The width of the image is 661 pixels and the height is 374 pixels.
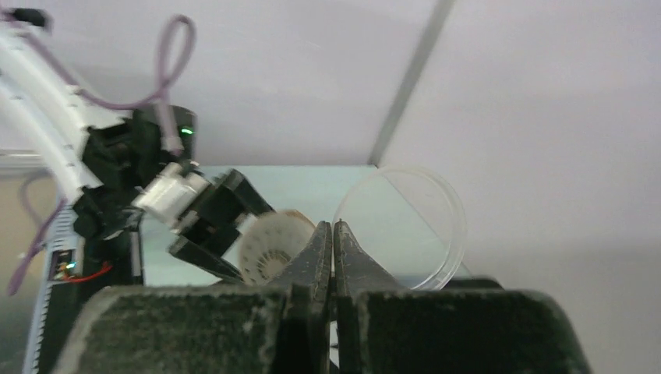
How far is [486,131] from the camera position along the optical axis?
31.92 inches

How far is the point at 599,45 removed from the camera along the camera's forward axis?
613 millimetres

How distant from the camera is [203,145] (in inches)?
33.98

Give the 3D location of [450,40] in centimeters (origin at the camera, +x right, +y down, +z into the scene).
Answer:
(31.2, -39.4, 89.1)

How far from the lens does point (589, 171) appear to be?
634 mm

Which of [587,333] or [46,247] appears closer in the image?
[46,247]

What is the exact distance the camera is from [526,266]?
0.74 meters

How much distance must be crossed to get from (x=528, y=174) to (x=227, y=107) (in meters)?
0.72

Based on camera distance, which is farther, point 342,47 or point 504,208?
point 342,47

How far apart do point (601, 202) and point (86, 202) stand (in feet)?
2.81

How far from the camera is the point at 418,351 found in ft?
0.10

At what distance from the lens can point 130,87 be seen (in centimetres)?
70.8

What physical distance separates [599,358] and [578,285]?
0.13 meters

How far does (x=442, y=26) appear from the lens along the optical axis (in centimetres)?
90.9

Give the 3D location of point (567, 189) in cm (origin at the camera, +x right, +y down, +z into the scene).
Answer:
(46.9, 0.4, 66.8)

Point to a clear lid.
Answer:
(413, 218)

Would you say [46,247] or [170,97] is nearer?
[46,247]

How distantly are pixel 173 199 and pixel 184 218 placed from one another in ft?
0.14
